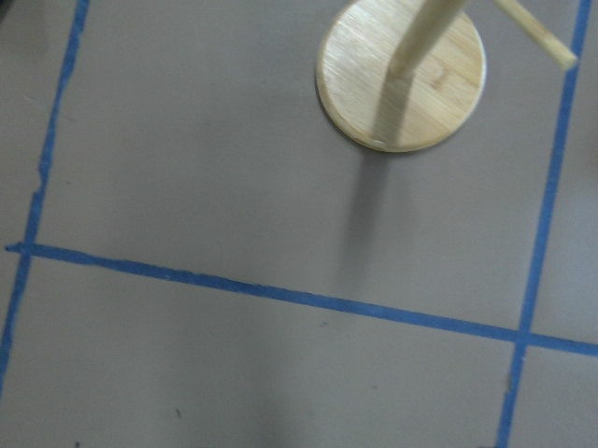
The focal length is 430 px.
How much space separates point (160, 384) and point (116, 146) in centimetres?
19.4

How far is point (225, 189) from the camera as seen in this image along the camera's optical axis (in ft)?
1.143

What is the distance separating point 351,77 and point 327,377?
0.788ft

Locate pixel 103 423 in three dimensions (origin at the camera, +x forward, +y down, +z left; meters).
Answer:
(0.342, 0.159, 0.156)

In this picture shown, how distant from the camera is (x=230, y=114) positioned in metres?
0.350

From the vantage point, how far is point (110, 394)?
342 mm

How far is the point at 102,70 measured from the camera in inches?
13.74

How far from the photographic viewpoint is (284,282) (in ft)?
1.140

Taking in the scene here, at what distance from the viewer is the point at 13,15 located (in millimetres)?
349

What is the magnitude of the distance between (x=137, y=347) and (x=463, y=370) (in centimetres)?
26.2

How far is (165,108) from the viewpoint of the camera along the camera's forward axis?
34.9 centimetres

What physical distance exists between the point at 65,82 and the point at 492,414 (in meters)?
0.437

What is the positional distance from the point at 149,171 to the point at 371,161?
18.0 centimetres

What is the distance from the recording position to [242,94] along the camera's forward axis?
351 mm

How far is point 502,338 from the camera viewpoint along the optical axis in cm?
35.0

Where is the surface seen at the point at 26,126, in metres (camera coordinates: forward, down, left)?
(0.347, -0.077, 0.220)

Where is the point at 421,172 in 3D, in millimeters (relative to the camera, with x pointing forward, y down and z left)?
(352, -41, -99)

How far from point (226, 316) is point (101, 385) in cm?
11.2
